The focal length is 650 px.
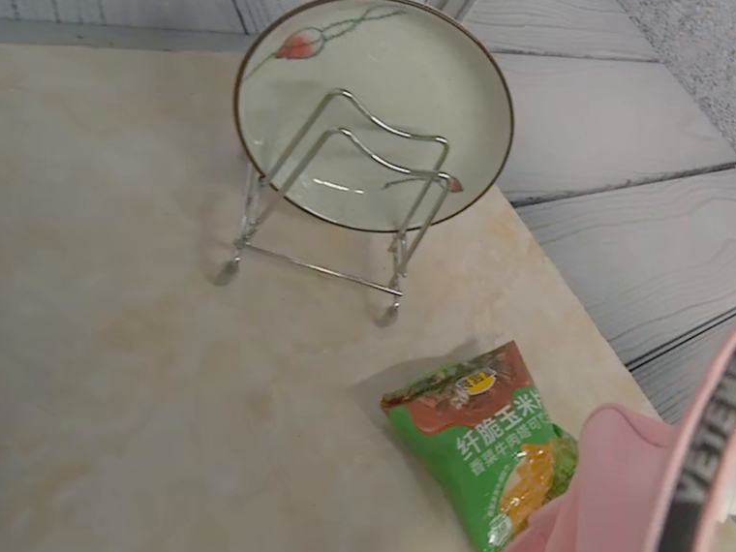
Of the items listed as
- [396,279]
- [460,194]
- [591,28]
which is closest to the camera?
[460,194]

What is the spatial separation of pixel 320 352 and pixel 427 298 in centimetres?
11.5

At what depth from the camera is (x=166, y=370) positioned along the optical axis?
44.1 cm

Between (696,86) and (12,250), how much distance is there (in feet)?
1.745

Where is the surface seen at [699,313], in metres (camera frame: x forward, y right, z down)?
(0.596, 0.328, 0.035)

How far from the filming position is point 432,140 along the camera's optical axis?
1.521 ft

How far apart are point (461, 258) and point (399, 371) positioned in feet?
0.489

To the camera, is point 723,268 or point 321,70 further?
point 723,268

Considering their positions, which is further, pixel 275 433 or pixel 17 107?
pixel 17 107

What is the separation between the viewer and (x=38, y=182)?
0.476 meters

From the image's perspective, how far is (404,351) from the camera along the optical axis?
1.717 ft

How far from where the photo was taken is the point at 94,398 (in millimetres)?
416

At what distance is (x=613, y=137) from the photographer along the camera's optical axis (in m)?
0.623

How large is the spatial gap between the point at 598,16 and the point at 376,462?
0.442 m

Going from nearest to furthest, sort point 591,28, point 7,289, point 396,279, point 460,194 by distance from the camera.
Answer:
point 7,289 → point 460,194 → point 396,279 → point 591,28

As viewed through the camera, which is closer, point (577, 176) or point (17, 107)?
point (17, 107)

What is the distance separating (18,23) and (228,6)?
0.437 ft

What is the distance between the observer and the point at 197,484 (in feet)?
1.343

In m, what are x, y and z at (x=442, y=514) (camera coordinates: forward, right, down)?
(0.456, 0.051, 0.155)

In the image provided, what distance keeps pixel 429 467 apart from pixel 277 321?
13.9cm

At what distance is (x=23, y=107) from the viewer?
1.647 ft

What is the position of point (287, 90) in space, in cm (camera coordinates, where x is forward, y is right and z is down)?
(44.6, -4.2, -10.5)

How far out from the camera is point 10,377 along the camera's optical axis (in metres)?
0.408
